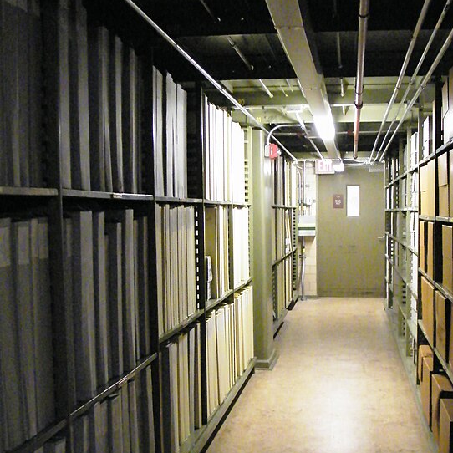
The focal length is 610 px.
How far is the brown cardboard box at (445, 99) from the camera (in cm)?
301.8
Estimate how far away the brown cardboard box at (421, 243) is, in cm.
399.0
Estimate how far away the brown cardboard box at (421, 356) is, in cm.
386.3
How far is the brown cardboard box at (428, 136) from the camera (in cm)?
390.2
